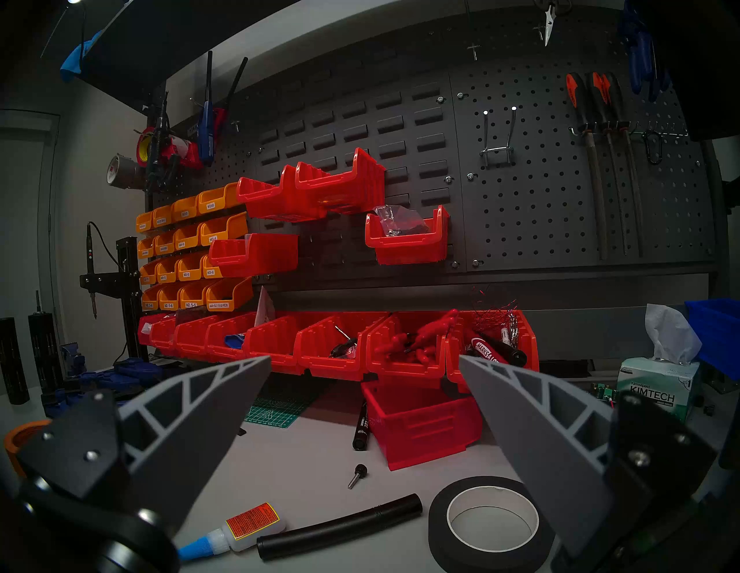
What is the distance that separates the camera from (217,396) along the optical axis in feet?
0.253

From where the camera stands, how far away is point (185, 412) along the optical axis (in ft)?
0.216

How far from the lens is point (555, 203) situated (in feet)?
1.400

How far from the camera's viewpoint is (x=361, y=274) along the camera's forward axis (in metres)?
0.570

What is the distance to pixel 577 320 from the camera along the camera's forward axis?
402 millimetres

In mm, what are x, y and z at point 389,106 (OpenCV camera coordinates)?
(47, -345, 518)

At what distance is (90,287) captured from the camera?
1.910 feet

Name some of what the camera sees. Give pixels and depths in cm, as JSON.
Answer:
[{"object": "black tape roll", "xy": [490, 520], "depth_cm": 22.6}, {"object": "bare double hook", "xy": [506, 148], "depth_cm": 44.5}, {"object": "pegboard", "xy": [532, 207], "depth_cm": 44.4}]

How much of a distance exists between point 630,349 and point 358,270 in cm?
49.2

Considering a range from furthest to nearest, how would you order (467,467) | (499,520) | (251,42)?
1. (251,42)
2. (467,467)
3. (499,520)

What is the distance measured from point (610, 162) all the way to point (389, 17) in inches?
24.30

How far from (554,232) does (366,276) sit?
0.342 meters

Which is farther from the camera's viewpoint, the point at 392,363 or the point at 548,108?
the point at 548,108

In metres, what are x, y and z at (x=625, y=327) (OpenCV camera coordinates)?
(0.404, 0.067, 0.374)

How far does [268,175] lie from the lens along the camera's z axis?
0.637m

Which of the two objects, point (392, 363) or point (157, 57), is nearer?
point (392, 363)

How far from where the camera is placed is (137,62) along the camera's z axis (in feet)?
2.034

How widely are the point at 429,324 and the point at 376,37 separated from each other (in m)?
0.582
